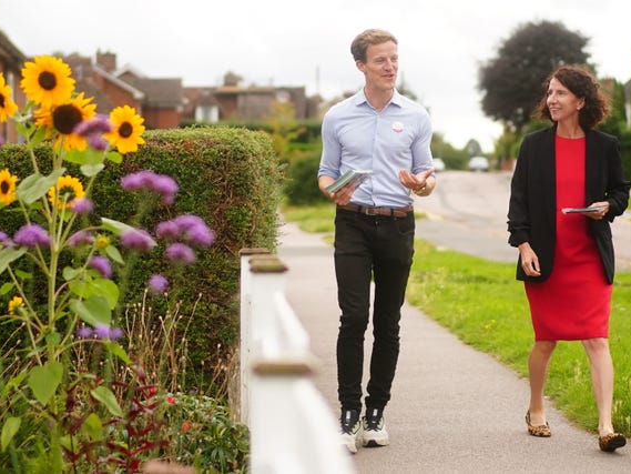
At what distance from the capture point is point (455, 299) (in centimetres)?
1349

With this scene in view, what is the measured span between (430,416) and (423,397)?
2.00 feet

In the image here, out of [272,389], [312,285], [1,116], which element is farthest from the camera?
[312,285]

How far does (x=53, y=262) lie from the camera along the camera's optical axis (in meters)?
4.36

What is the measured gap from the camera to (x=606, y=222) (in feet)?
20.5

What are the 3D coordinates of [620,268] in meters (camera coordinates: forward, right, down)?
(18.94, 5.08, 0.52)

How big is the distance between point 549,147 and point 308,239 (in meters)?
20.2

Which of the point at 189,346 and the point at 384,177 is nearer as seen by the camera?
the point at 384,177

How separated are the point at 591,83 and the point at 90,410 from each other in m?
3.38

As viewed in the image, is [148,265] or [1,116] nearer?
[1,116]

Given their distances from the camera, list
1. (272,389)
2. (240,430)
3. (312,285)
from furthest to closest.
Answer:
1. (312,285)
2. (240,430)
3. (272,389)

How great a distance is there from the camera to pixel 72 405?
4538mm

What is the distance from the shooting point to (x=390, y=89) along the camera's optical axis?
20.2 ft

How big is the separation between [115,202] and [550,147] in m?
2.73

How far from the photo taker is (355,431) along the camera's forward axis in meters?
6.32

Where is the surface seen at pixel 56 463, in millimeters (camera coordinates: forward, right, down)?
(4195, -957, 834)

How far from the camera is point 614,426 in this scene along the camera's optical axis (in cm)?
670

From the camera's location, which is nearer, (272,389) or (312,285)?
(272,389)

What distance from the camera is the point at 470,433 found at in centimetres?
666

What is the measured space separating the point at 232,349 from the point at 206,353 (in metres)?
0.17

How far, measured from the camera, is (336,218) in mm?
6238

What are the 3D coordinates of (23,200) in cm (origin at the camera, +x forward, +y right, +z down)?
(417, -107, -13)

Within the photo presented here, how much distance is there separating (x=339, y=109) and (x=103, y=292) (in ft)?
7.68
